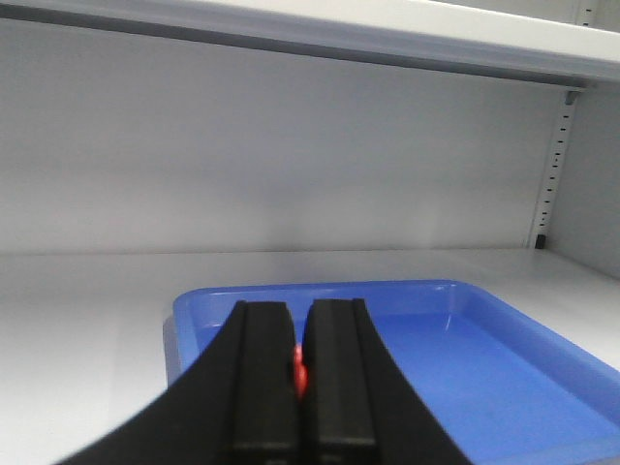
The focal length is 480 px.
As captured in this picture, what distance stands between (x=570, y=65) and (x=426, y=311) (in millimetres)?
277

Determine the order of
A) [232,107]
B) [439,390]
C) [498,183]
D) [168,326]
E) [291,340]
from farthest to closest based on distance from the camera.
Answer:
[498,183], [232,107], [168,326], [439,390], [291,340]

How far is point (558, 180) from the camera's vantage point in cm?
77.7

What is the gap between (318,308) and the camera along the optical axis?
0.11m

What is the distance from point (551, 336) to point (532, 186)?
412mm

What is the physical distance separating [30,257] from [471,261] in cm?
58.7

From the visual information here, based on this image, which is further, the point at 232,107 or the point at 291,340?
the point at 232,107

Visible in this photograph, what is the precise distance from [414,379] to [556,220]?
1.731 feet

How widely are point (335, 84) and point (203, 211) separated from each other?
0.794 feet

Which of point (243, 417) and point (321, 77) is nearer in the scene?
point (243, 417)

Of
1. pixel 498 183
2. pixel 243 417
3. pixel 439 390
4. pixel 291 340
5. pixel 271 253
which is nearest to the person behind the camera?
pixel 243 417

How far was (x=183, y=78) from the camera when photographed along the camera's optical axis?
22.76 inches

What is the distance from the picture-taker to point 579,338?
50.1cm

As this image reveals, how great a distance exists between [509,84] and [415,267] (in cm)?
30.9

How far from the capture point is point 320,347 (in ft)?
0.31

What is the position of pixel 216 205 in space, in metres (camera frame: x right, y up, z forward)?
(-0.111, 0.007, 0.632)

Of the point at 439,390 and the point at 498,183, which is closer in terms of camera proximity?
the point at 439,390

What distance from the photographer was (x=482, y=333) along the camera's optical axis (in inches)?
18.89

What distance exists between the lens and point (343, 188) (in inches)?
26.80

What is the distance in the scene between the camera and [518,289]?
0.62 meters

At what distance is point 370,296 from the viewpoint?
49.8cm

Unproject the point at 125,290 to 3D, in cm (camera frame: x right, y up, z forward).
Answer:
(-18.5, -8.4, 50.6)

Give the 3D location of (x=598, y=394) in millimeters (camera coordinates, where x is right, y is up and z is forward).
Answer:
(228, -141, 369)
